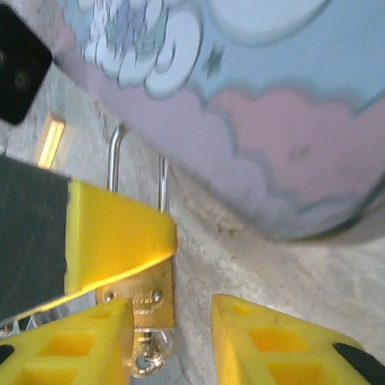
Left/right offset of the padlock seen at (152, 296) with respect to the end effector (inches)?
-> 0.3 inches left.
